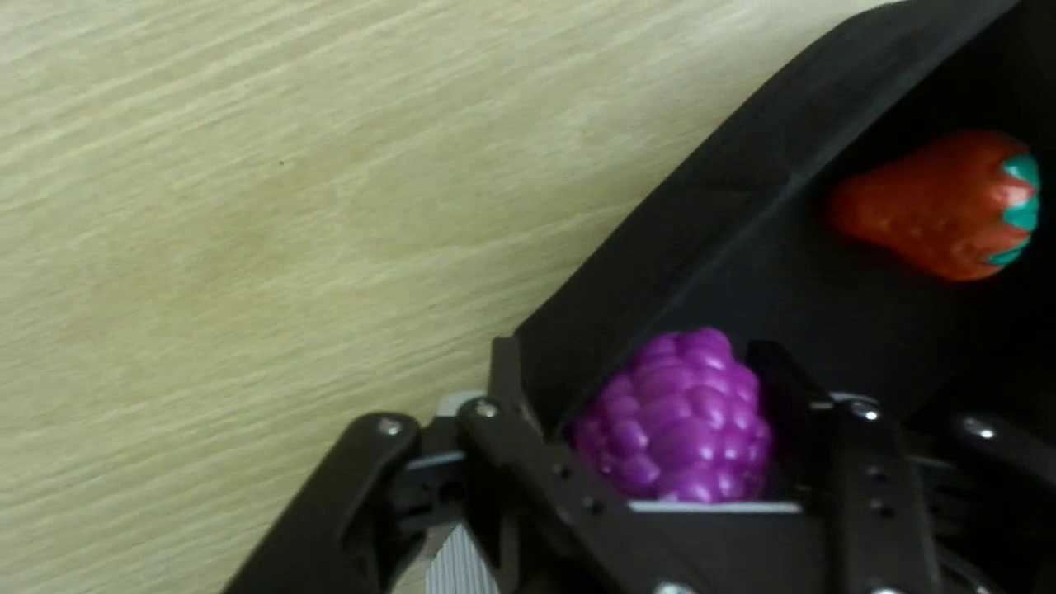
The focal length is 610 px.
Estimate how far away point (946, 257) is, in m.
0.186
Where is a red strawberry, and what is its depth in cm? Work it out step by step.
Position in the image: (940, 206)
Edge pixels: (914, 151), (973, 280)
Apparent span = √((973 − 914)² + (280 − 151)²) = 142 px
Real span ≈ 4.4 cm
Depth = focal length × real span / apparent span = 610 × 4.4 / 142 = 18.9 cm
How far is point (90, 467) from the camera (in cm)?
19.4
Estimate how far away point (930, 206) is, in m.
0.184
